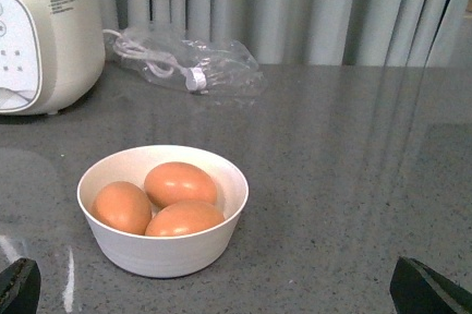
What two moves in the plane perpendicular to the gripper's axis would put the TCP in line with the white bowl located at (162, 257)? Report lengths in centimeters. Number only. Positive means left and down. 1.4, 11.1
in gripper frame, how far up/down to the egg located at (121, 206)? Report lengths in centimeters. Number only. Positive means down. 9.6
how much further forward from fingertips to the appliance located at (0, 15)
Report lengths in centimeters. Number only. 37.6
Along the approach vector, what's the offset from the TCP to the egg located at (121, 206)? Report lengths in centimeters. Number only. 16.6
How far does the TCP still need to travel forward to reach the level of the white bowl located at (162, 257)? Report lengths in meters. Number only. 0.132
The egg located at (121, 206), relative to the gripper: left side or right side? left
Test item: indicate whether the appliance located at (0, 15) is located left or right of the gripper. left
